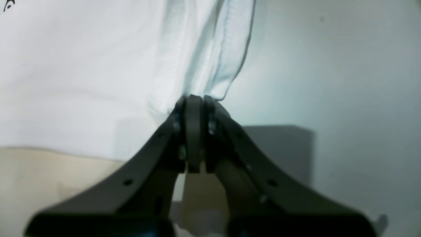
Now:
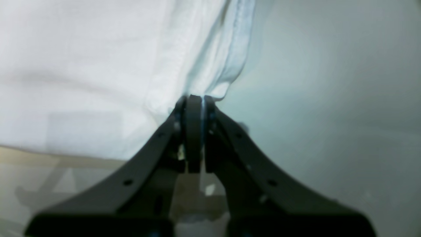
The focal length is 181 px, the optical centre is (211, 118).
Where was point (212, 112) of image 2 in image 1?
on the gripper
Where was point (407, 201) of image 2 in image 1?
out of view
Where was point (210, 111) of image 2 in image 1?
on the gripper
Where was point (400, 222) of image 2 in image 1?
out of view
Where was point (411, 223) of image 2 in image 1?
out of view
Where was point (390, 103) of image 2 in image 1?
out of view
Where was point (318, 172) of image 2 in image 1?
out of view
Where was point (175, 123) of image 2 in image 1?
on the gripper
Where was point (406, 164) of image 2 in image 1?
out of view
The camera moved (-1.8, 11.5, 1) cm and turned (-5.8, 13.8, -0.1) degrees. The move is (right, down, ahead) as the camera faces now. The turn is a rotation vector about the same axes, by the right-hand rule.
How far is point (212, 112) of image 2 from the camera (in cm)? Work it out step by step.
Match in image 1: it moves with the camera, so can't triangulate
Depth ≈ 10.0 cm
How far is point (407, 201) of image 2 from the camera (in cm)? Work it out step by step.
Match in image 1: out of view, so can't triangulate
Depth ≈ 13.3 cm
